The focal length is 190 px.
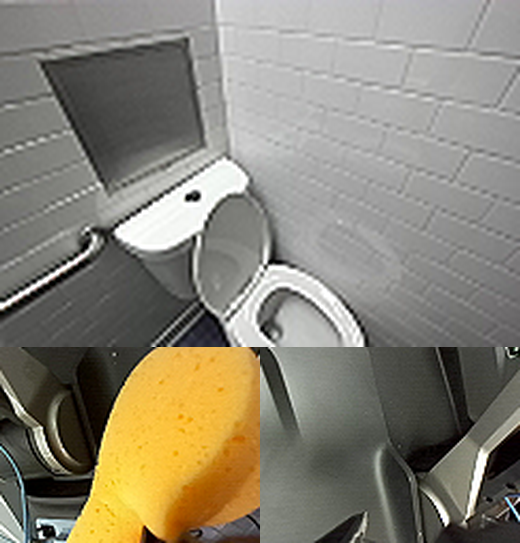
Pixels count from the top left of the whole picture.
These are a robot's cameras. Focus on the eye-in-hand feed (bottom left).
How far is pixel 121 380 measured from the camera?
0.26 meters

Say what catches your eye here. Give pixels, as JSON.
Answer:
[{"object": "sponge", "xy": [198, 438]}]

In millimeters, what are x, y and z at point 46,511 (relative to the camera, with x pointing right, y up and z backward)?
(-163, -130, -358)

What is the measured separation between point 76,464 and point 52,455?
0.109 feet

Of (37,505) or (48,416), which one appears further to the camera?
(37,505)

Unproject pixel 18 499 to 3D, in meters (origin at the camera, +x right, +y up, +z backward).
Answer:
(-0.238, -0.115, -0.391)

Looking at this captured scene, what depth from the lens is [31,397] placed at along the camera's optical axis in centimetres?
21.0

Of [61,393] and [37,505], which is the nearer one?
[61,393]

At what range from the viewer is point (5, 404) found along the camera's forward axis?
0.20 m

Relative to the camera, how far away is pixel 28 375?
0.21 meters

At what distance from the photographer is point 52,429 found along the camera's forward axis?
223mm

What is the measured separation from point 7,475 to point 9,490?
148mm

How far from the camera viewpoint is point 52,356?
1.060 feet

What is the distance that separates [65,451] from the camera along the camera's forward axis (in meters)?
0.23

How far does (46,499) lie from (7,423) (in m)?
0.15

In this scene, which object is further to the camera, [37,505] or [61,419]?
[37,505]

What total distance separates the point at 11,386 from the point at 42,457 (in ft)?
0.28

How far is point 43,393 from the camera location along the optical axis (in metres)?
0.22
